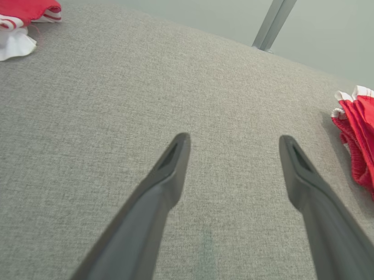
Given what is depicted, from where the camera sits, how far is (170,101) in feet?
0.71

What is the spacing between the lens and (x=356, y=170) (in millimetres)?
207

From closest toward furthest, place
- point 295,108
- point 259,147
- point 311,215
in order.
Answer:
point 311,215, point 259,147, point 295,108

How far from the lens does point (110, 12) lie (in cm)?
29.7

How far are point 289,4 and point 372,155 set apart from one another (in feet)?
1.76

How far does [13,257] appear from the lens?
12.8 centimetres

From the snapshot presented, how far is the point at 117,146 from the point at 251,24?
1.885ft

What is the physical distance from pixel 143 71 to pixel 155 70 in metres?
0.01

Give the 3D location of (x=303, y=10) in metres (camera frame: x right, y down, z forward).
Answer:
(0.327, -0.370, 0.563)

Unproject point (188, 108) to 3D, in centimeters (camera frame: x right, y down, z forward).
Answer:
(0.2, -3.1, 21.8)

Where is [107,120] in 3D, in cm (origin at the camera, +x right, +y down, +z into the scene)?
(-6.1, -1.6, 18.8)

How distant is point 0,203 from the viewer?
0.14 meters

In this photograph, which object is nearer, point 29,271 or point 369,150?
point 29,271

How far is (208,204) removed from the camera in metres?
0.17

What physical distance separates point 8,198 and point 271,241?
0.555ft

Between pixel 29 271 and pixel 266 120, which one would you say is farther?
pixel 266 120

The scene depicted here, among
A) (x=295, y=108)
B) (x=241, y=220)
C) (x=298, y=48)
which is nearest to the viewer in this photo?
(x=241, y=220)

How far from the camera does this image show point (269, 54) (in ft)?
1.20

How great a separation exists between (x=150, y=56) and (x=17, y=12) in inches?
4.57

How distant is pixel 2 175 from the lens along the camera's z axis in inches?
5.86

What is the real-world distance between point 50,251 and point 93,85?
0.427 ft

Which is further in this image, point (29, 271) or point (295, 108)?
point (295, 108)

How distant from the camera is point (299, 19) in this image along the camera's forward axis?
583mm
